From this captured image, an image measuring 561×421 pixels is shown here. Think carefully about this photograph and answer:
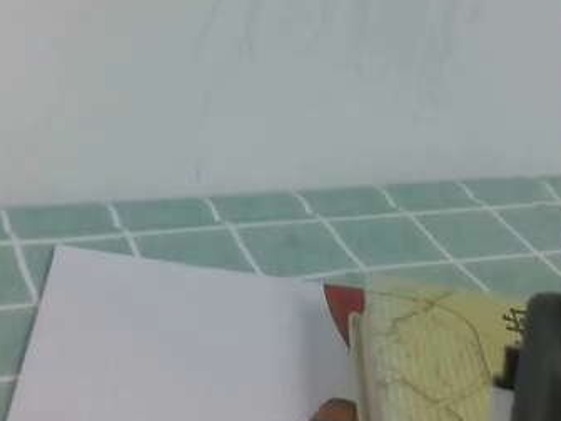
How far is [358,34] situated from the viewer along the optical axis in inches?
17.96

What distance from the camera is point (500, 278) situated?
44.3 cm

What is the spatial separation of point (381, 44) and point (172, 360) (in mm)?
187

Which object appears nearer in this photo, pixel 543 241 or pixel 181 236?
pixel 181 236

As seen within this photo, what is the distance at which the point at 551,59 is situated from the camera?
0.511 m

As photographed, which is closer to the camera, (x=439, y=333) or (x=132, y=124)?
(x=439, y=333)

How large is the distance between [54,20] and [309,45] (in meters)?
0.116

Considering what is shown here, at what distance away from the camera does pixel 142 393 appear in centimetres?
33.9

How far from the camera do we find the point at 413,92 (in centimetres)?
48.6

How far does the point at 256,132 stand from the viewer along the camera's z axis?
460mm

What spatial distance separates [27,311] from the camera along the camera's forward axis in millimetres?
367

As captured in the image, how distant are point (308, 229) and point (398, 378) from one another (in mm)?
134

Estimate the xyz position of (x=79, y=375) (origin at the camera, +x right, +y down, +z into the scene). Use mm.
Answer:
(-68, 55, 340)

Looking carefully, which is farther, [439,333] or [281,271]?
[281,271]

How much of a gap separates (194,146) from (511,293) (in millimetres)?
150

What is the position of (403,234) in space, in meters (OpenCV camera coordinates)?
(0.056, 0.011, 0.464)

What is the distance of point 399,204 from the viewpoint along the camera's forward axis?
19.36 inches

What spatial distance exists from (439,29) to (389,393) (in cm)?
21.0

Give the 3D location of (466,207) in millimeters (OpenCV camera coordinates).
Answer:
(90, -1, 500)

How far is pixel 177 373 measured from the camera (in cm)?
35.1

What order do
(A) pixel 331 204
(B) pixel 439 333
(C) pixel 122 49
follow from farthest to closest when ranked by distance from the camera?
(A) pixel 331 204 → (C) pixel 122 49 → (B) pixel 439 333

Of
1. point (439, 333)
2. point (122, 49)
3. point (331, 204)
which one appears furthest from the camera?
point (331, 204)

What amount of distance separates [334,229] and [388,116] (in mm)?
67
